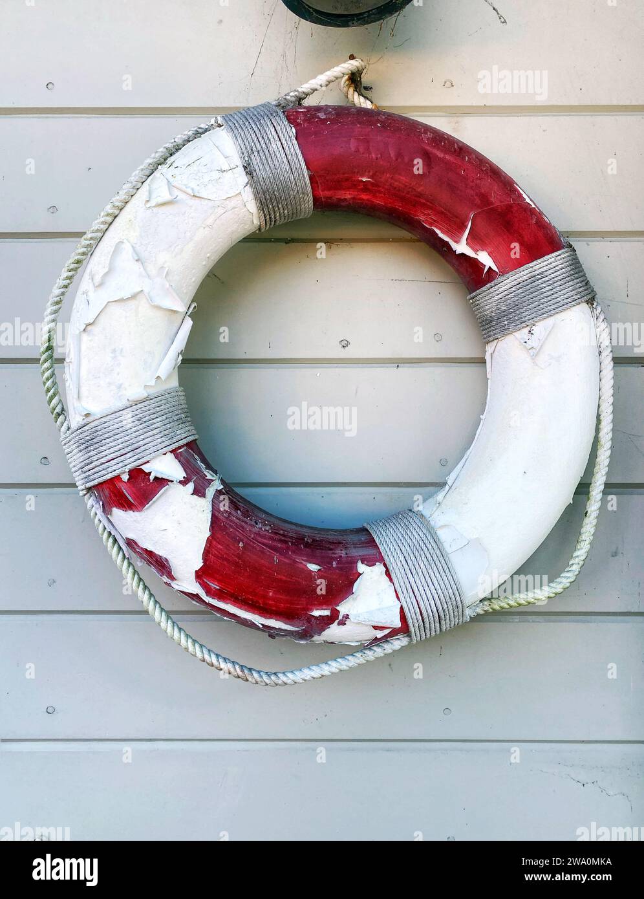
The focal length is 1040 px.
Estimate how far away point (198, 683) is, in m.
1.562
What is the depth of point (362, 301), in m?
1.536
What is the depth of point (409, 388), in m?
1.545
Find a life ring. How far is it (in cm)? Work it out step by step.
Position in the image: (185, 479)
Endpoints: (64, 439), (589, 322)
Size in the image = √((589 - 64)² + (439 - 322)²) = 538 px
Physical size ≈ 72.0 cm
Depth = focal length × physical size / size in the image = 1040 × 72.0 / 538 = 139.2 cm
